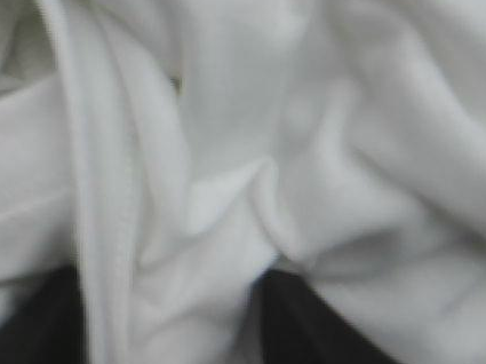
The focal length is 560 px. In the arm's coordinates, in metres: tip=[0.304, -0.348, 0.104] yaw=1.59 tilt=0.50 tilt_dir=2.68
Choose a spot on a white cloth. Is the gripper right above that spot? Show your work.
White cloth: pixel (271, 85)
Going straight down, the gripper lands at: (182, 308)
Offset right in the picture ≈ 0.016 m
Offset up in the picture ≈ 0.045 m
Picture right, in the arm's axes = (cos(yaw), sin(yaw)) = (cos(1.59), sin(1.59)) = (-0.019, 1.000)
Picture up, in the arm's axes = (-sin(yaw), cos(yaw)) = (-1.000, -0.019)
Move = offset right * picture right + offset up * picture up = 0.016 * (-0.019, 1.000) + 0.045 * (-1.000, -0.019) = (-0.045, 0.015) m
Goal = tip + move = (0.304, -0.348) + (-0.045, 0.015) = (0.259, -0.333) m
Distance to move = sqrt((-0.045)^2 + 0.015^2) = 0.047 m
Lined up (within 0.02 m)? 0.047 >= 0.02, so no
